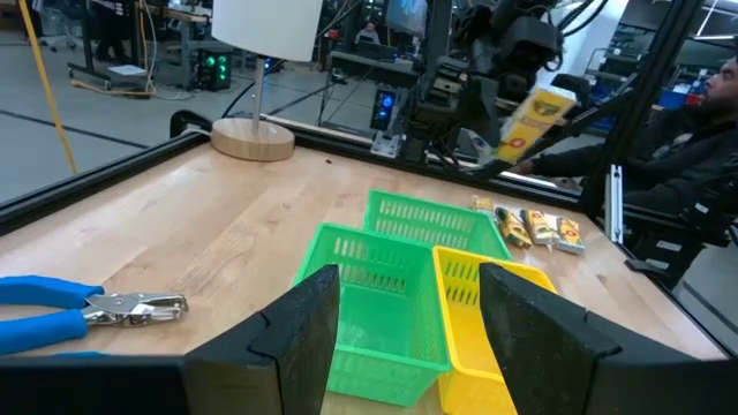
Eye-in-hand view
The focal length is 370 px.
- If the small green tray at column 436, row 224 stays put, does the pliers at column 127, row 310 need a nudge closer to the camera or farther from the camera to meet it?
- farther
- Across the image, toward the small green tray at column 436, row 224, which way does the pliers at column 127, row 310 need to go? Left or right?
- right
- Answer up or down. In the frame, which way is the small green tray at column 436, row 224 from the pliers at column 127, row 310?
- up
